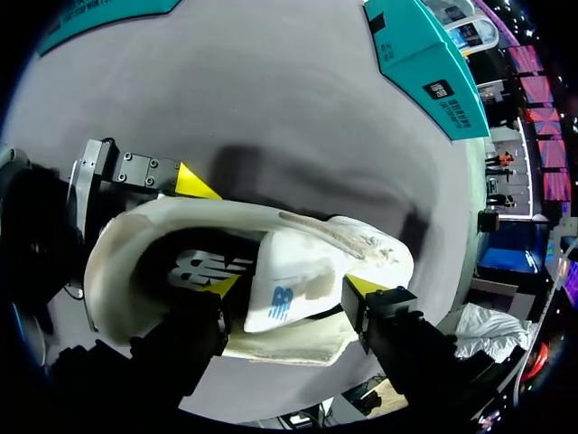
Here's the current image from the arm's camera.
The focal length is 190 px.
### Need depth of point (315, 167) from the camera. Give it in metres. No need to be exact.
0.20 metres.

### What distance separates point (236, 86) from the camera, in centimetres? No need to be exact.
16 centimetres.

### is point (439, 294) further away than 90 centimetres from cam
No.

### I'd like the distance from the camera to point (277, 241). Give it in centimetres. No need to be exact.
10 centimetres.

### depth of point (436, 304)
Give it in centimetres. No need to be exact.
38 centimetres.

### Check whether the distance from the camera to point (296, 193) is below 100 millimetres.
No.

